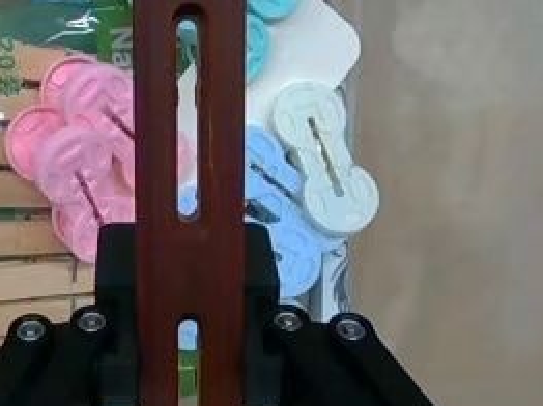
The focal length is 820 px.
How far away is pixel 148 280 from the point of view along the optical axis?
15.2 centimetres

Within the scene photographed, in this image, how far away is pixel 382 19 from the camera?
0.366 meters

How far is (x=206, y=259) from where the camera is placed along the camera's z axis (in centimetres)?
15.3

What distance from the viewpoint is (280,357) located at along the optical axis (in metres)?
0.155

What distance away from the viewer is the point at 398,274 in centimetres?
39.4

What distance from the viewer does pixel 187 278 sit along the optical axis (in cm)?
15.3
